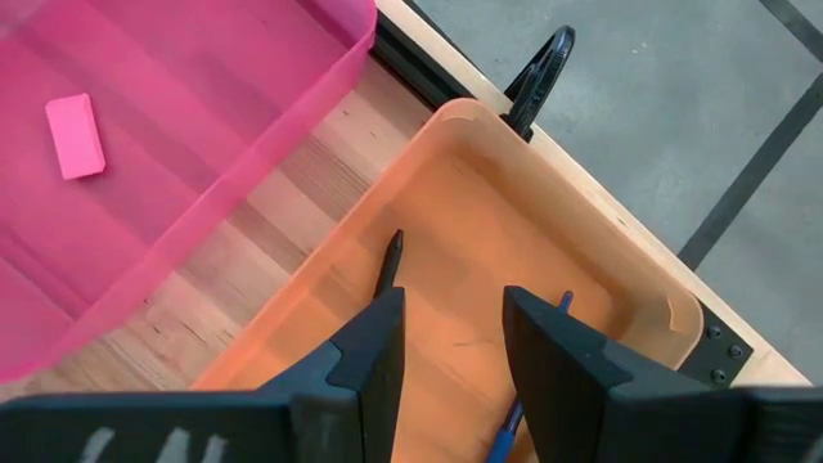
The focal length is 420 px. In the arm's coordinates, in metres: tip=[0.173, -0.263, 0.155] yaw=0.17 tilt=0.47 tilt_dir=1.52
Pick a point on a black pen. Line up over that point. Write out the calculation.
Black pen: pixel (386, 264)
Spot straight below the gripper: (406, 284)
Offset right in the image ~ -0.014 m
Offset up in the image ~ 0.013 m
Image right, in the arm's axes = (cos(yaw), sin(yaw)) = (cos(0.17), sin(0.17)) = (0.986, 0.169)
Image up, in the arm's axes = (-sin(yaw), cos(yaw)) = (-0.169, 0.986)
Move = offset right * image right + offset up * image up = -0.014 * (0.986, 0.169) + 0.013 * (-0.169, 0.986) = (-0.016, 0.010) m
Target = tip + move = (0.173, -0.263) + (-0.016, 0.010) = (0.157, -0.253) m
Distance to move = sqrt((-0.016)**2 + 0.010**2) = 0.019 m
Lined up already (within 0.02 m)? 0.019 < 0.02, so yes
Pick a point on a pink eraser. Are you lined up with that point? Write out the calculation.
Pink eraser: pixel (75, 135)
Spot straight below the gripper: (406, 284)
Offset right in the image ~ -0.201 m
Offset up in the image ~ 0.088 m
Image right, in the arm's axes = (cos(yaw), sin(yaw)) = (cos(0.17), sin(0.17)) = (0.986, 0.169)
Image up, in the arm's axes = (-sin(yaw), cos(yaw)) = (-0.169, 0.986)
Move = offset right * image right + offset up * image up = -0.201 * (0.986, 0.169) + 0.088 * (-0.169, 0.986) = (-0.213, 0.053) m
Target = tip + move = (0.173, -0.263) + (-0.213, 0.053) = (-0.040, -0.210) m
Distance to move = sqrt((-0.213)**2 + 0.053**2) = 0.219 m
Lined up (within 0.02 m)? 0.219 >= 0.02, so no
